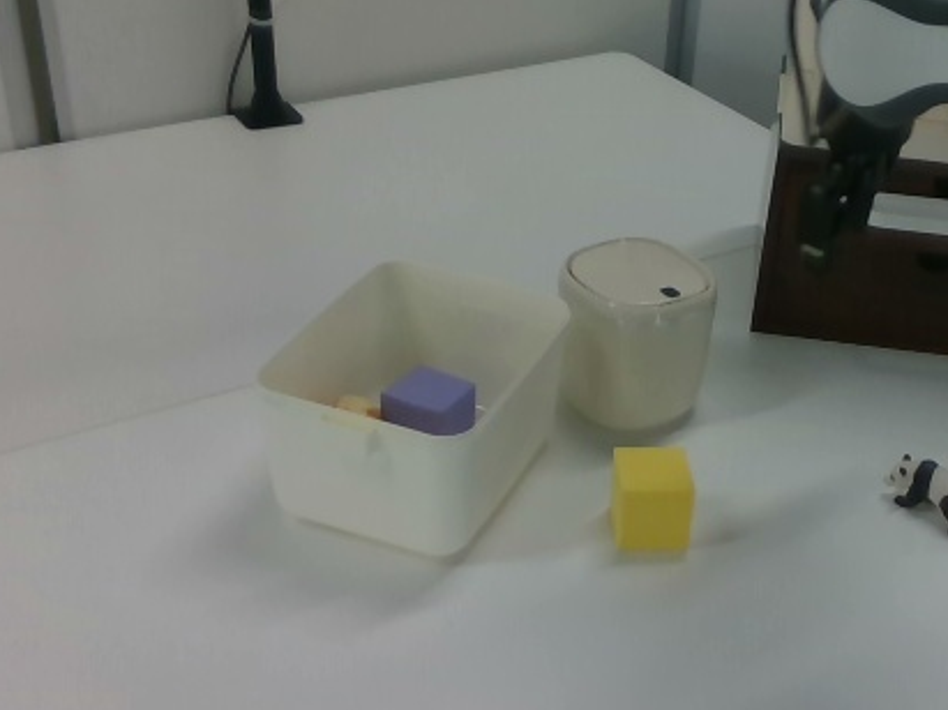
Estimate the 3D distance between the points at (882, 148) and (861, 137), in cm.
1.9
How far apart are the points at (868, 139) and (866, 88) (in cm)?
18.4
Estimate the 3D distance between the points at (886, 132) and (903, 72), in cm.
20.4
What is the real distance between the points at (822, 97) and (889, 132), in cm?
5.6
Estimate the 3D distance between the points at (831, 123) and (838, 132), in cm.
0.8
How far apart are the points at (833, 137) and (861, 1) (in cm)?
21.6
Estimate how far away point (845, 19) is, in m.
0.831
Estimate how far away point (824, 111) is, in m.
1.032
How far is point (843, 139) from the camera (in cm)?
102.9
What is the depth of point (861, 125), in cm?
101.4
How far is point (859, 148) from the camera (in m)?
1.029
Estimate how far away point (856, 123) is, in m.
1.015
